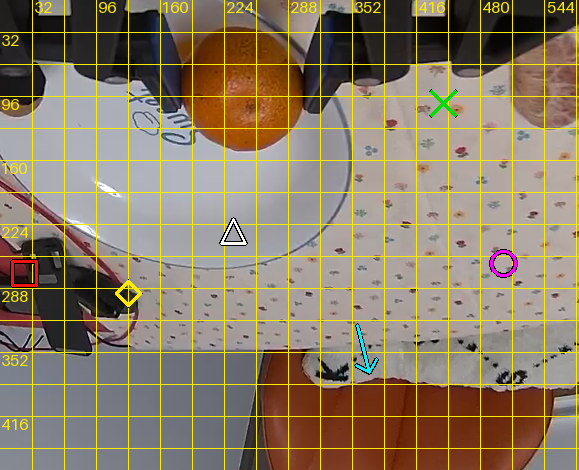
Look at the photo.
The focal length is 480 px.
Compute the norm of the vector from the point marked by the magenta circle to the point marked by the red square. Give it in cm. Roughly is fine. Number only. 48
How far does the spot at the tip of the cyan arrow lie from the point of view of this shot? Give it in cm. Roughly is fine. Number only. 68
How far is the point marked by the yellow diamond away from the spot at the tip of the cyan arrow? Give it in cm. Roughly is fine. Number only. 38
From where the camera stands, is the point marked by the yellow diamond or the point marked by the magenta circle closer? point marked by the magenta circle
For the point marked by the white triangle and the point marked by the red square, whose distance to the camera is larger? point marked by the red square
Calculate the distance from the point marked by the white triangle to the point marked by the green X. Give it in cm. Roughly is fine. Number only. 15
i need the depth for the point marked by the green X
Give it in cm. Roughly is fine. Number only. 23
